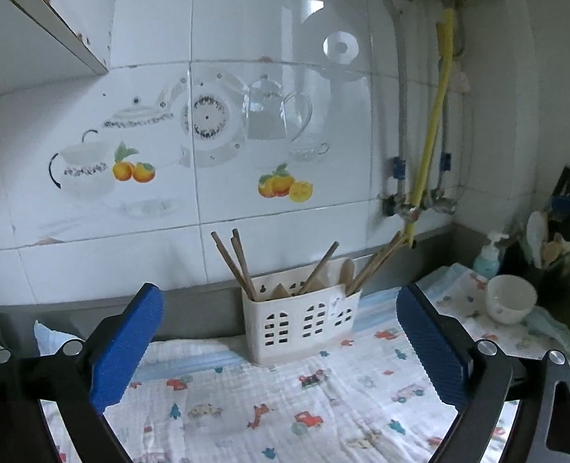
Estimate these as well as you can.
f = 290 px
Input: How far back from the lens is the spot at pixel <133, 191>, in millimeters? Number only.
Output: 383
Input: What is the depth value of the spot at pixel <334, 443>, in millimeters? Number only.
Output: 302
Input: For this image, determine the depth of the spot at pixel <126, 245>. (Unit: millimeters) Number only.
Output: 404
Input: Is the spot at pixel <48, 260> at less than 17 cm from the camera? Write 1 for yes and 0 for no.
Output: 0
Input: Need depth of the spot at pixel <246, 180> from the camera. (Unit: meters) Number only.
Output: 0.450
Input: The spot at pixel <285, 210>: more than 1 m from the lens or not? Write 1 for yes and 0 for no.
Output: 0
